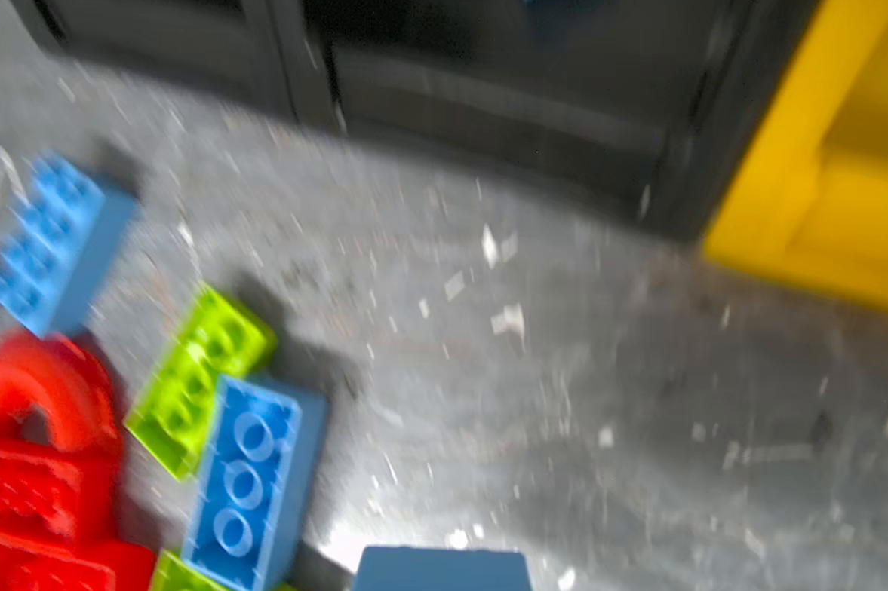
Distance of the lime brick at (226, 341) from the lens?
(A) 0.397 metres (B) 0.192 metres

(B)

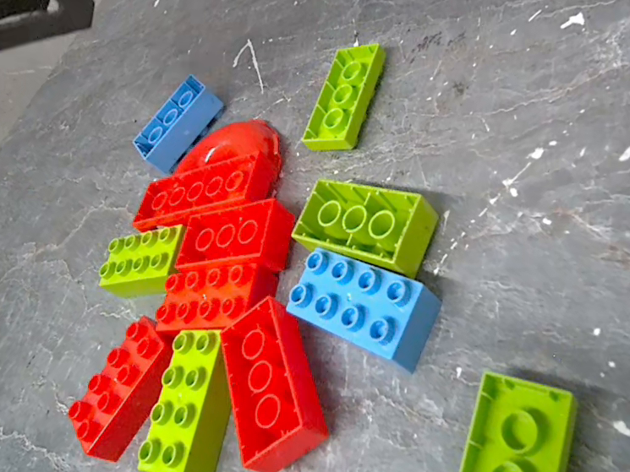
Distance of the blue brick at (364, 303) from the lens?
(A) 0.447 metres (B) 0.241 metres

(B)

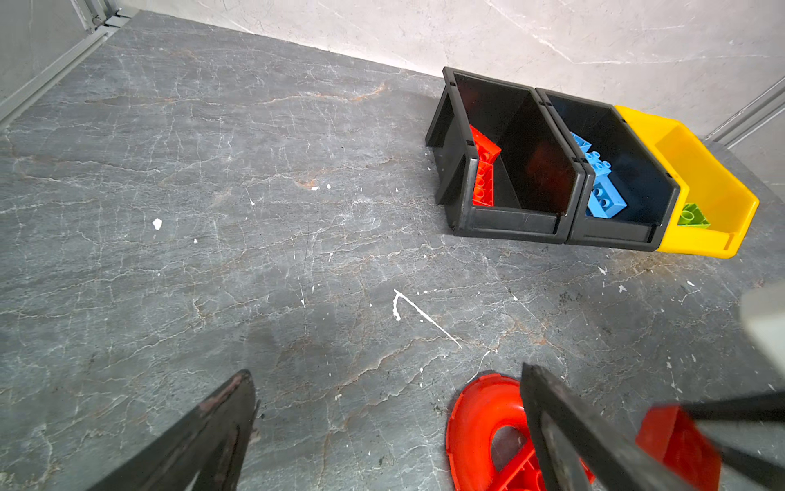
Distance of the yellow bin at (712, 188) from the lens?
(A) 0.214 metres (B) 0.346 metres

(B)

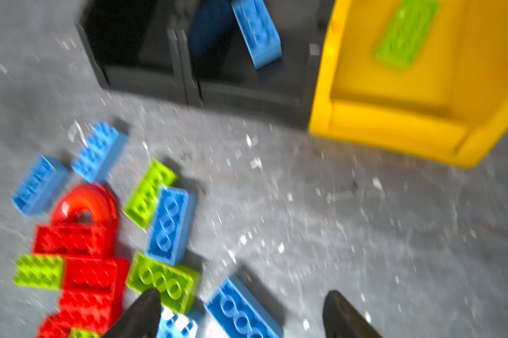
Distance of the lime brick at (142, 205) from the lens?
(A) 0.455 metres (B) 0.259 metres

(B)

